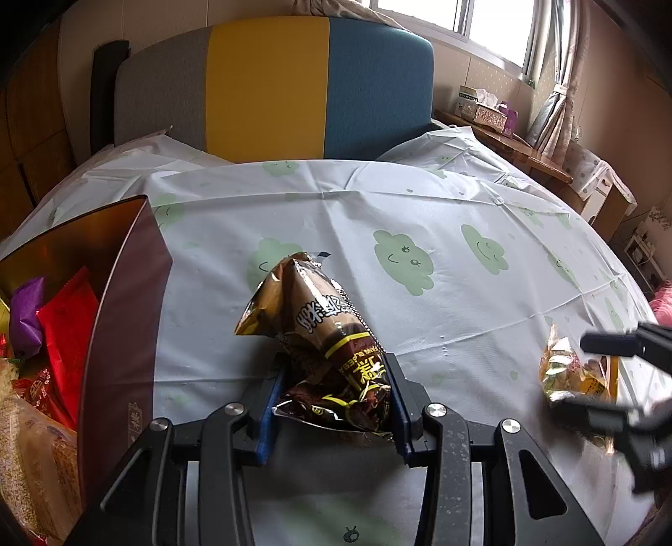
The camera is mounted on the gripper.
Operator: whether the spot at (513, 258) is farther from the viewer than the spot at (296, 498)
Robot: Yes.
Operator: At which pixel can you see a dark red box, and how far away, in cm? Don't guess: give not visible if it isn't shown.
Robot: (126, 303), 9 cm
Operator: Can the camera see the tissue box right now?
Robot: Yes.
